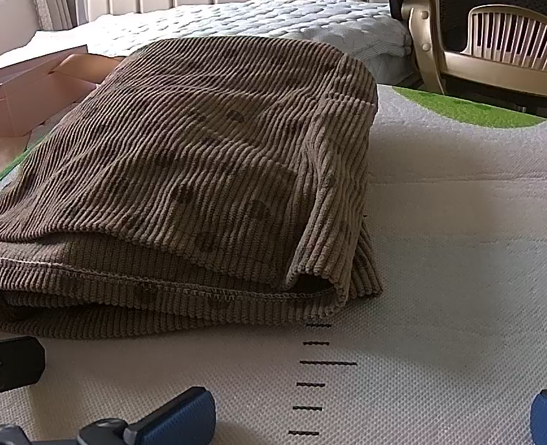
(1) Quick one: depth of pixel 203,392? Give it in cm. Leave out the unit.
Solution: 12.0
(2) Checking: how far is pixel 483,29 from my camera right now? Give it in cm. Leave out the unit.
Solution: 87.2
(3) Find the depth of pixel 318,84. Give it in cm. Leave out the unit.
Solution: 23.9
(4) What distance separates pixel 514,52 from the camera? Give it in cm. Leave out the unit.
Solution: 84.4
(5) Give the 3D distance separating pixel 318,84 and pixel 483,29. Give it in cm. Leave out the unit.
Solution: 81.4
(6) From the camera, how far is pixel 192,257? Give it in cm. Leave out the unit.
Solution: 15.7
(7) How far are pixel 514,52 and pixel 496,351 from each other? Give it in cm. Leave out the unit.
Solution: 89.0
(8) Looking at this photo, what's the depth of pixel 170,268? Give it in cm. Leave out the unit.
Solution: 16.2
